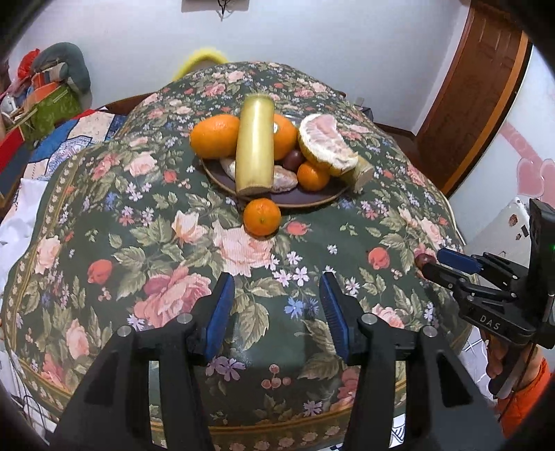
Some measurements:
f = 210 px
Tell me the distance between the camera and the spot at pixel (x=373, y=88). Its depth is about 143.5 centimetres.
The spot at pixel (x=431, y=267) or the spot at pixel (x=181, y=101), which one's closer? Going with the spot at pixel (x=431, y=267).
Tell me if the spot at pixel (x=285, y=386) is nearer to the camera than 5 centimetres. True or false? false
